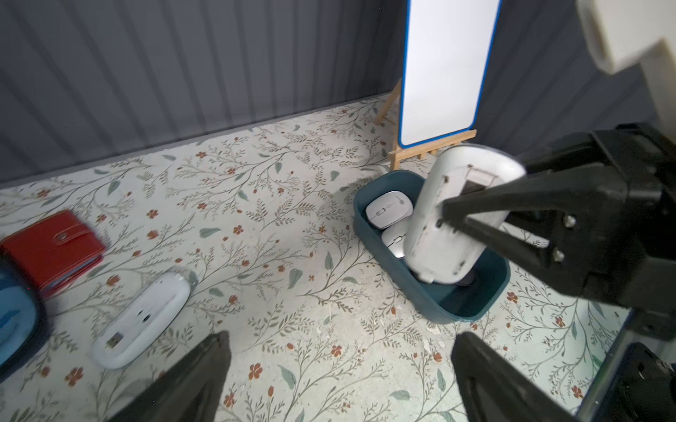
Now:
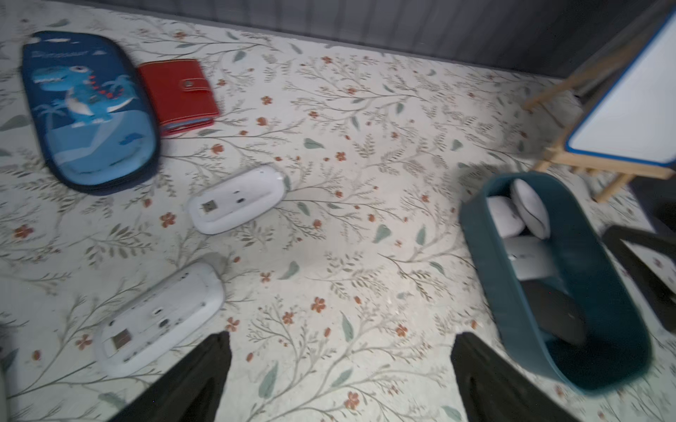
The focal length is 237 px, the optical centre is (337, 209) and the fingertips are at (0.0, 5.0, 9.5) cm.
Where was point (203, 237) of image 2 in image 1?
[119, 372]
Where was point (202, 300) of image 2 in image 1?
out of view
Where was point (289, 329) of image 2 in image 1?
[234, 409]
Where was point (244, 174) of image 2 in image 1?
[145, 292]
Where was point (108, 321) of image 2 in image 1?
out of view
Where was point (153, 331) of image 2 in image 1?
out of view
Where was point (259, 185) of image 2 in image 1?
[162, 294]
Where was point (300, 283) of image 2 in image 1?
[232, 361]
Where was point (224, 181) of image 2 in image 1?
[126, 308]
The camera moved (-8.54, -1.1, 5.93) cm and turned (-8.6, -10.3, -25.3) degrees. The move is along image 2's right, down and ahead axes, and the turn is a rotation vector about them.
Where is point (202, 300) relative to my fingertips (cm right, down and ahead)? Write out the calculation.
In image 1: out of view, so can't triangulate
Estimated depth ~ 22.9 cm
Right of the camera ~ -13.0 cm
Down from the camera ~ 8.2 cm
Offset = (right, down, depth) - fingertips = (-13.0, 8.2, 22.9) - (0.0, 5.0, 9.5) = (-13.0, 3.2, 13.4) cm
Would closing now pinch that exact spot? no
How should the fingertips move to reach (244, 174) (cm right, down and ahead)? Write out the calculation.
In image 1: (145, 292)
Lens distortion: small
Without the rotation = (145, 292) rotated by (8.6, 10.3, 25.3) degrees = (201, 179)
Shift in x = 201 - 244 = -43 px
Pixels from centre = 201 - 337 = -136 px
Depth = (focal length * move right - pixels from centre * move ahead) / shift = (237 * (-8.54) - (-136) * 5.93) / (-43) = (-2023.98 - (-806.48)) / (-43) = -1217.5 / (-43) = 28.3 cm
Right of the camera ~ -11.1 cm
Down from the camera ~ -3.9 cm
Offset = (right, down, depth) - fingertips = (-11.1, -3.9, 28.3) - (0.0, 5.0, 9.5) = (-11.1, -8.9, 18.8) cm
Would closing now pinch that exact spot? no
